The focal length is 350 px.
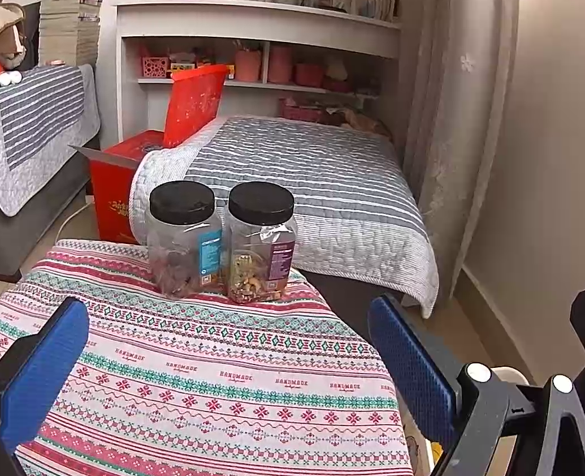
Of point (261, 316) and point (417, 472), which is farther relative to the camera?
point (261, 316)

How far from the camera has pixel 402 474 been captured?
326 mm

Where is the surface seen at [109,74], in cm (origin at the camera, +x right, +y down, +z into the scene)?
(-73.4, -67.0, 117.3)

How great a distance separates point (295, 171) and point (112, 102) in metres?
1.012

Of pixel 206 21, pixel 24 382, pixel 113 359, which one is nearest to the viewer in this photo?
pixel 24 382

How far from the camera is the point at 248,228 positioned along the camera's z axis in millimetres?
467

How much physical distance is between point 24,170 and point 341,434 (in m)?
0.942

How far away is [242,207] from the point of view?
1.498ft

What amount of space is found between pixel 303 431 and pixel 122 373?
0.234 metres

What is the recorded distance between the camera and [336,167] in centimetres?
72.4

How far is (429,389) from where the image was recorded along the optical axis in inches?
3.14

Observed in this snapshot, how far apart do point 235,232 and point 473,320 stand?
0.815 m

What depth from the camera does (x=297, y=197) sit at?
0.608 metres

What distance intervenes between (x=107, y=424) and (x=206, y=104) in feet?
2.801

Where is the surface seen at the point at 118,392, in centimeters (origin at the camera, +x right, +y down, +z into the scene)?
(-20.1, 19.5, 35.7)

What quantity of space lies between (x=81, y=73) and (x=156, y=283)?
952 mm

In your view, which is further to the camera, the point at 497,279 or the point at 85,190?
the point at 85,190

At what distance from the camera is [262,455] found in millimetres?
334

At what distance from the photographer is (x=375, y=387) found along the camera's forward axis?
433mm

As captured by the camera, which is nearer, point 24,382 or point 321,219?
point 24,382

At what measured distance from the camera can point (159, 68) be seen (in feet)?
3.715

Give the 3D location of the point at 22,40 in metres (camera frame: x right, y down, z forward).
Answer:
(-0.842, -0.626, 0.726)

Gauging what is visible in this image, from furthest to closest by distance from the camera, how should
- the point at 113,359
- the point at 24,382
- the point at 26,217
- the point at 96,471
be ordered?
the point at 26,217 > the point at 113,359 > the point at 96,471 > the point at 24,382
